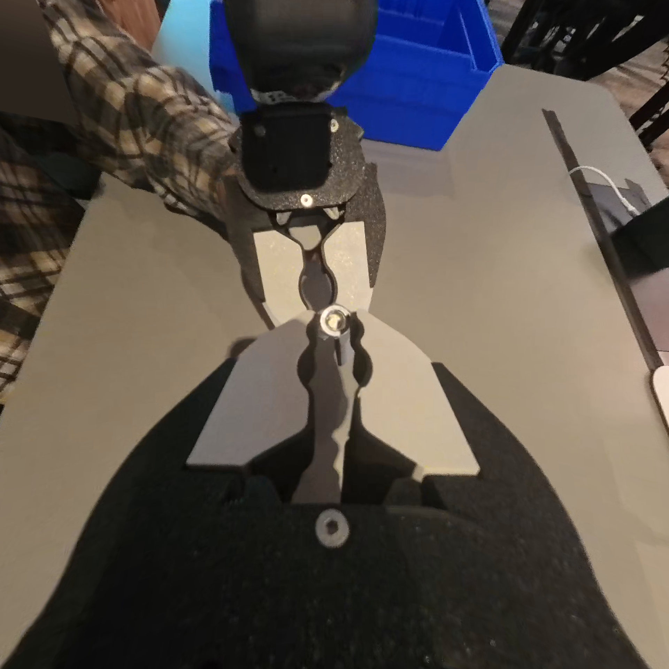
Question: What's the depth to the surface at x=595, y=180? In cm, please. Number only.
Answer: 41.1

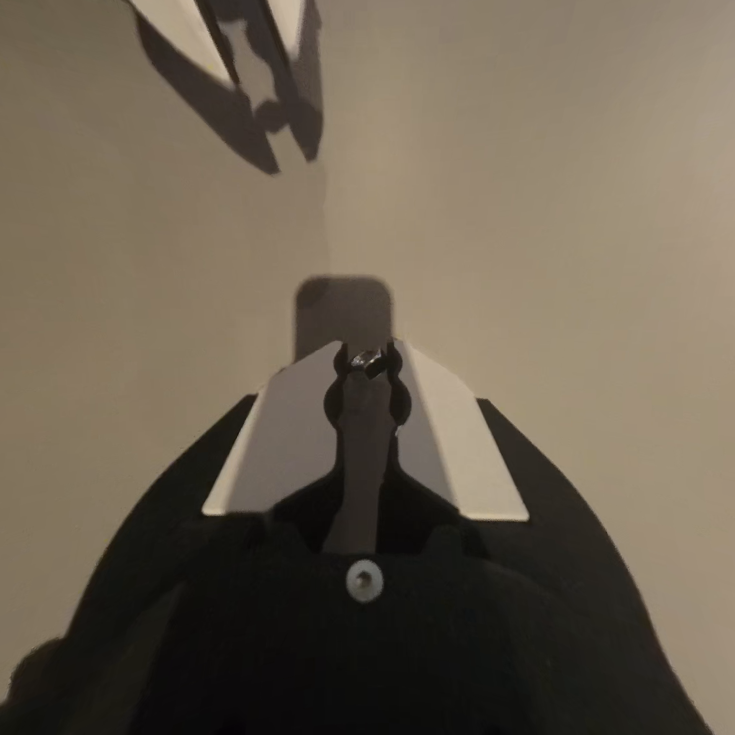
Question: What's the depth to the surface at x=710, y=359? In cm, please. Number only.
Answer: 14.9

